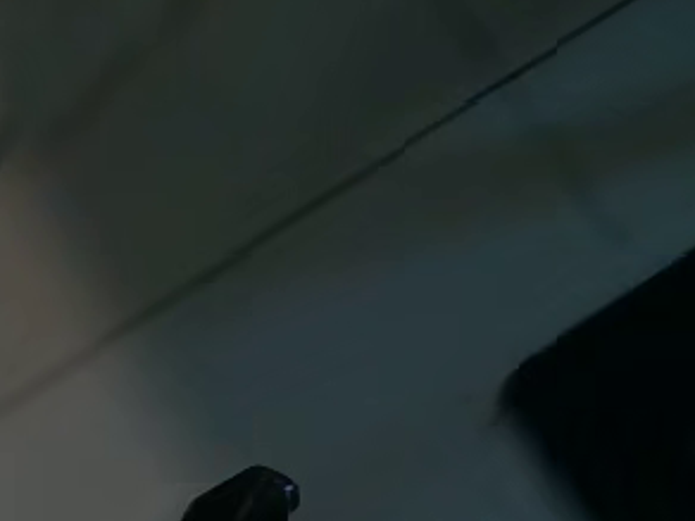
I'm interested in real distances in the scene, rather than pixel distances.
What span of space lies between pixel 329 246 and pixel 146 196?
6.46 inches

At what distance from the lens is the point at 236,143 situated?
831 millimetres

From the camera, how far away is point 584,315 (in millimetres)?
708

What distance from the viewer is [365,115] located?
2.683 ft

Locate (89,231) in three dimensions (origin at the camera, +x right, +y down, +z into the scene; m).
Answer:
(-0.214, -0.022, 0.832)

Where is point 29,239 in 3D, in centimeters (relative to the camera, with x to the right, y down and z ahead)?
(-26.5, -1.6, 84.0)

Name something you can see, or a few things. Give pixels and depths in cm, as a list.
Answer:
- tiled floor (189, 203): 82.4 cm

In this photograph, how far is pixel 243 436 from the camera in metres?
0.753

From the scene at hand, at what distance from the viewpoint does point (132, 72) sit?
34.03 inches

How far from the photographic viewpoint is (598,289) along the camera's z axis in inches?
28.11

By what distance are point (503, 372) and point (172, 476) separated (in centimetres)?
27.1

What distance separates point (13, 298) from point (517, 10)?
48.3 cm

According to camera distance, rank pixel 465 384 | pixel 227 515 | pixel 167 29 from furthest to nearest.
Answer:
1. pixel 167 29
2. pixel 465 384
3. pixel 227 515

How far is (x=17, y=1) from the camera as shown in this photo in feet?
2.956

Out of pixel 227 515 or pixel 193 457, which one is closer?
pixel 227 515

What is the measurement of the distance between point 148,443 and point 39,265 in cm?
18.3

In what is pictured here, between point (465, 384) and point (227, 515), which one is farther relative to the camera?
point (465, 384)

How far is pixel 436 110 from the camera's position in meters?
0.808
